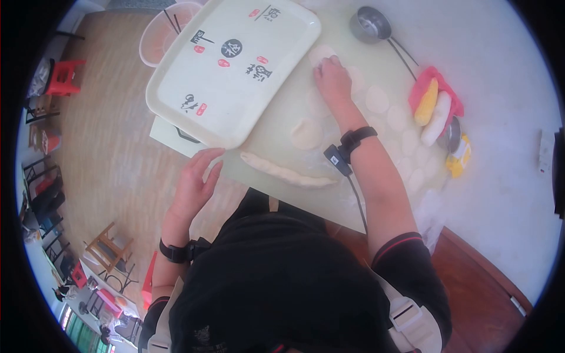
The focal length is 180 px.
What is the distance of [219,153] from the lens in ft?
1.020

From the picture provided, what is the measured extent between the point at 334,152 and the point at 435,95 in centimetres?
43.4

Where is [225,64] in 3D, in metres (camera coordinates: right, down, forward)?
(-0.147, -0.240, 0.327)

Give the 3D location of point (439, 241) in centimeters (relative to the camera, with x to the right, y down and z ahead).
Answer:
(54.4, 25.3, 46.3)

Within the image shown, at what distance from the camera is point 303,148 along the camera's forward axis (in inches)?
16.93

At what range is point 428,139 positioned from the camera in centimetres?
45.9

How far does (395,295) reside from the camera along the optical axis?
0.483ft

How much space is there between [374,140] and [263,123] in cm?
23.5

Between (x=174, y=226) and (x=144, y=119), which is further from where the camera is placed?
(x=144, y=119)

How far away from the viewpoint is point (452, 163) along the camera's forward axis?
50.2cm

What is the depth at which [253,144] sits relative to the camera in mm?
396

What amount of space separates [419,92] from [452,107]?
153 millimetres

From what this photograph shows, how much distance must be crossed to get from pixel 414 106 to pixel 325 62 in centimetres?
33.5

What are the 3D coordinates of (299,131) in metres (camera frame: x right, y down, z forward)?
(0.018, -0.097, 0.415)

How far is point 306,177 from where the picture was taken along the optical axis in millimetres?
442

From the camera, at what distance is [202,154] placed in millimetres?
287

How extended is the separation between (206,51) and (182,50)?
6.5 centimetres

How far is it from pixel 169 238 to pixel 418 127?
2.335 ft

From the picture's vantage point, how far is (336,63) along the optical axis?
0.319m

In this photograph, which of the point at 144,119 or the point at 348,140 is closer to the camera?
the point at 348,140
